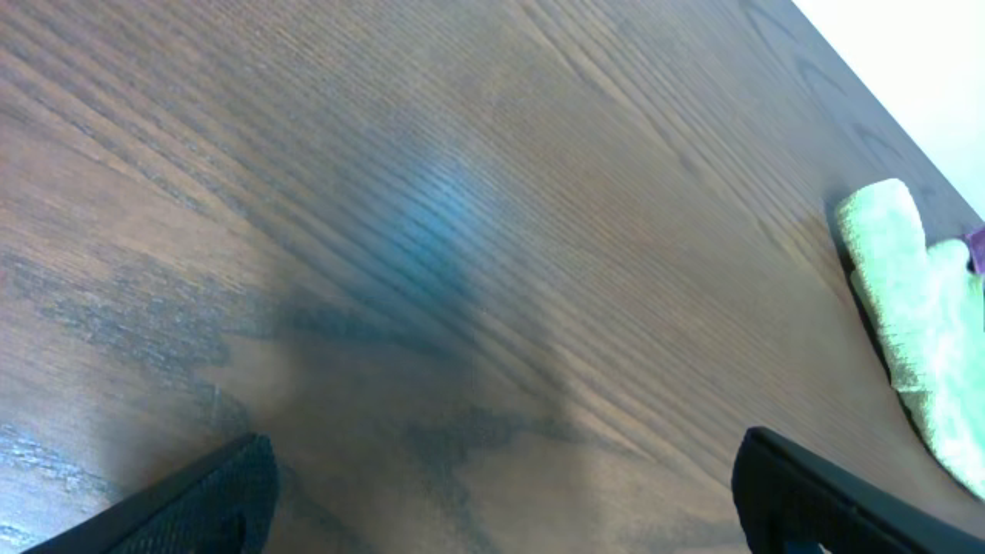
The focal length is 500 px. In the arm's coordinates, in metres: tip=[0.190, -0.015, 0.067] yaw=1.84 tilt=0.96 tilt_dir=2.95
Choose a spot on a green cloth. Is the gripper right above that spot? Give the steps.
Green cloth: pixel (918, 287)
Spot straight below the gripper: (357, 459)
Gap right in the picture ~ 0.390 m
Gap up in the picture ~ 0.123 m
Picture right, in the arm's axes = (cos(yaw), sin(yaw)) = (cos(1.84), sin(1.84)) = (-0.266, 0.964)
Picture up, in the arm's axes = (-sin(yaw), cos(yaw)) = (-0.964, -0.266)
Move = gap right * picture right + gap up * picture up = 0.390 * (-0.266, 0.964) + 0.123 * (-0.964, -0.266) = (-0.222, 0.343) m
Goal = tip + move = (0.190, -0.015) + (-0.222, 0.343) = (-0.032, 0.328) m
Length of the move = sqrt((-0.222)**2 + 0.343**2) = 0.409 m
Lined up (within 0.02 m)? 0.409 >= 0.02, so no
